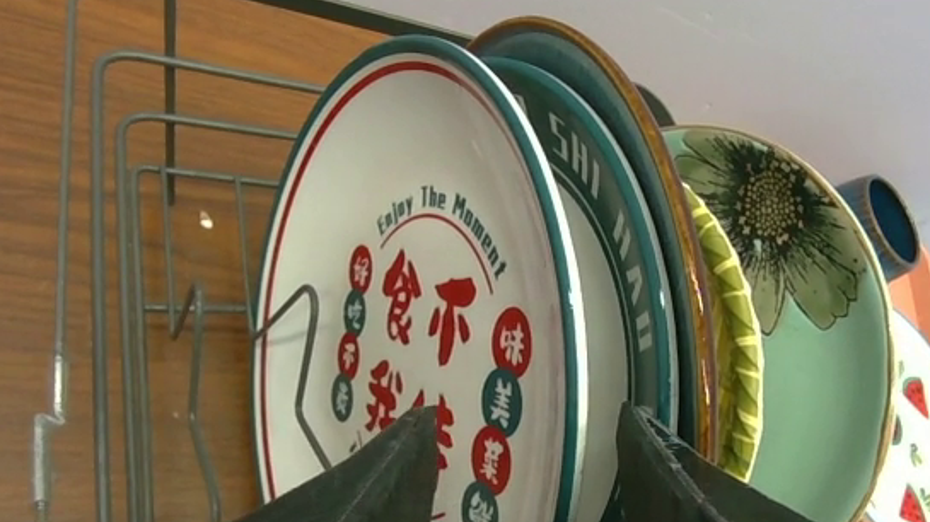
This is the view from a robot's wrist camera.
[INFO] axial distance tip to the plate at (418, 214): 3 inches
[INFO] left or right the plate at (418, 214): left
